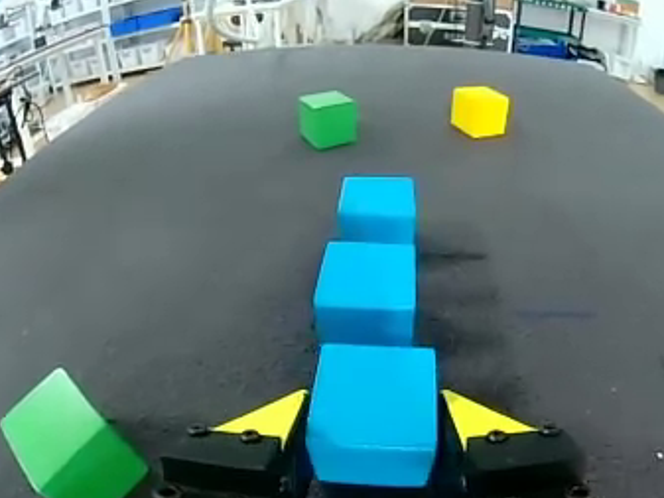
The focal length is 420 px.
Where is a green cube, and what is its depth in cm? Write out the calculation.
Pixel: (326, 113)
Edge pixels: (300, 120), (357, 120)
Apparent size = 357 − 300 = 57 px
Real size ≈ 3.9 cm
Distance = focal length × real size ÷ apparent size = 420 × 3.9 ÷ 57 = 28.7 cm
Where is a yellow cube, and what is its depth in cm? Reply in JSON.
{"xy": [479, 107], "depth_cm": 28.3}
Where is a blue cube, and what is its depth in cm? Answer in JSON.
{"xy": [373, 396], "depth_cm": 9.4}
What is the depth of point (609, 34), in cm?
373.4
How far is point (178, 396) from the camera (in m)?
0.121
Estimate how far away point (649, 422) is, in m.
0.113
